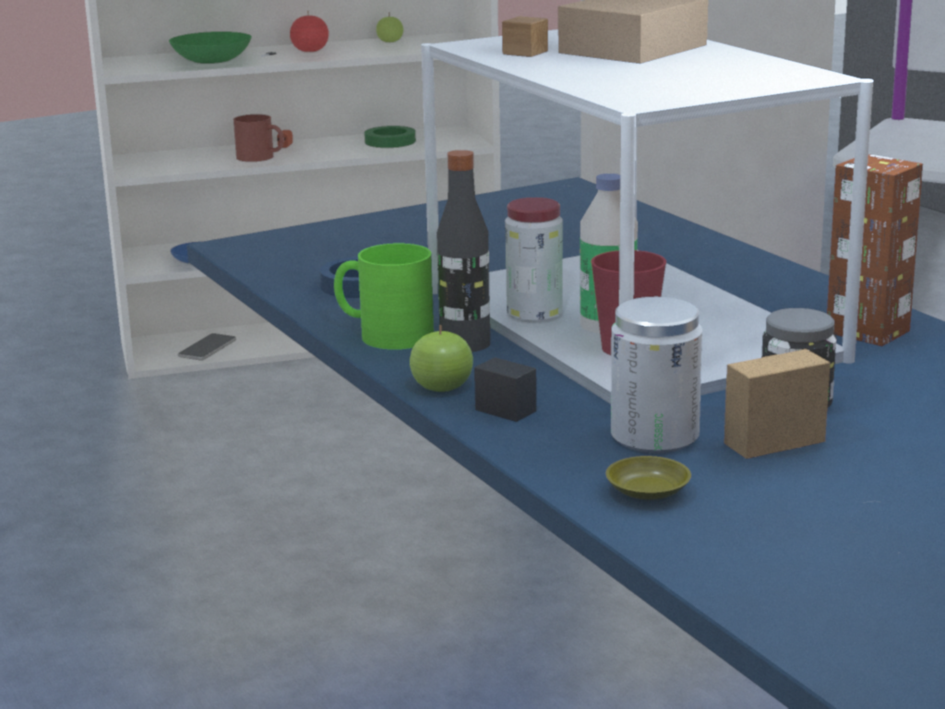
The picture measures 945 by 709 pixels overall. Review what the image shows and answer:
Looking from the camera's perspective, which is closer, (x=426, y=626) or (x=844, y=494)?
(x=844, y=494)

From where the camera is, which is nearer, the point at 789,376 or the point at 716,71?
the point at 789,376

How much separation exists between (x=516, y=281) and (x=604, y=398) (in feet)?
0.789

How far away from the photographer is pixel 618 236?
186.2cm

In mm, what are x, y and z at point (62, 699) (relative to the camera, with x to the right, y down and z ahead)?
(-596, 501, 2355)

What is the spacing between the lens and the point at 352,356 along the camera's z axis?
6.201 feet

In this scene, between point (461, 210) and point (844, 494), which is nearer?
point (844, 494)

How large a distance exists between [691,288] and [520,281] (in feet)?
0.832

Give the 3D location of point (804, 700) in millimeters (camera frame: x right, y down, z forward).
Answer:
(250, 261, 1224)

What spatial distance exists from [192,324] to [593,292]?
202.7cm

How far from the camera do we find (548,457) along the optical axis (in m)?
1.617

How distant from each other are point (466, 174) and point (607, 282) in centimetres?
20.4

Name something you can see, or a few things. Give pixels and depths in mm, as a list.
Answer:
- jar (656,374): 1584 mm
- bowl (648,476): 1560 mm

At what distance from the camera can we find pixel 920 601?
1.336m

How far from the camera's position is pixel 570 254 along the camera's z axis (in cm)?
223.9

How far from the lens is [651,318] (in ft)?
5.195

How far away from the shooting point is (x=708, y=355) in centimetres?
182.9

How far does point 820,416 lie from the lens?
1623mm
